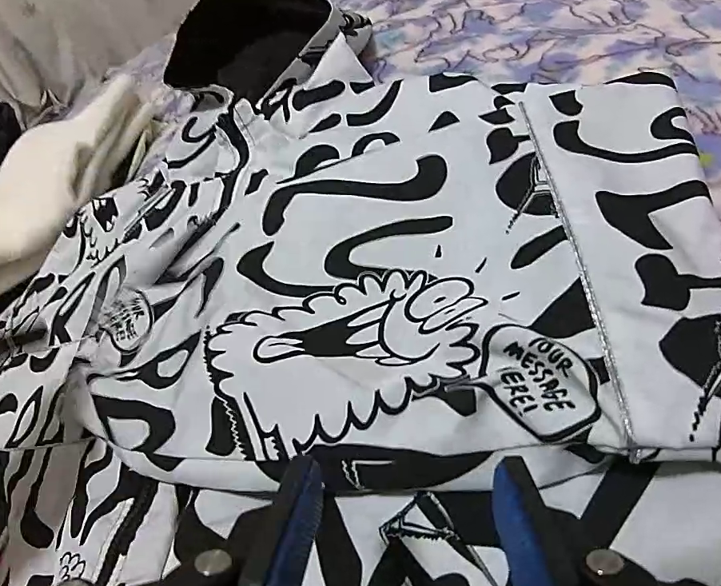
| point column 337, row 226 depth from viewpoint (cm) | 28 |
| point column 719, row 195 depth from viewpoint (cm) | 19 |
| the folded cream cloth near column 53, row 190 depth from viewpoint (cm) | 49 |
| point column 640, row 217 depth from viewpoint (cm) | 18 |
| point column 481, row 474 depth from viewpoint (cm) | 15 |
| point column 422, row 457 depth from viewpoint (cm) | 16 |
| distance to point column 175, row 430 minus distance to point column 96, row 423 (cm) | -4 |
